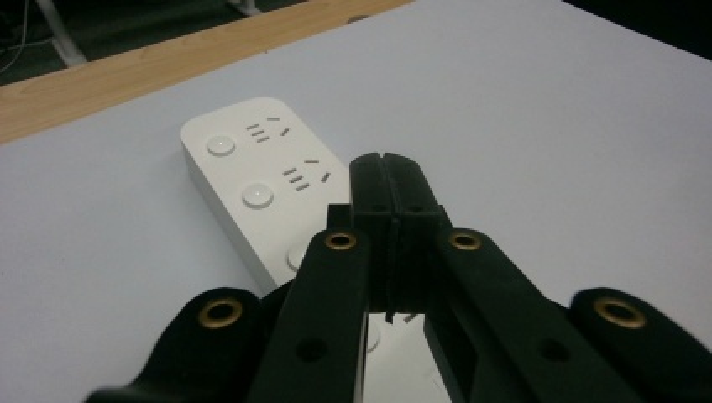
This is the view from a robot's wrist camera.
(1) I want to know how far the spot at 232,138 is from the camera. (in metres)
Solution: 0.207 m
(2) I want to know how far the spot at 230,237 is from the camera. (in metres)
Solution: 0.195 m
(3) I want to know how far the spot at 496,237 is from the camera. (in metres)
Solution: 0.224 m
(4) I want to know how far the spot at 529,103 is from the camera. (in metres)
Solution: 0.324 m
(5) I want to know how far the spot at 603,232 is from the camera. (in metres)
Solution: 0.235 m
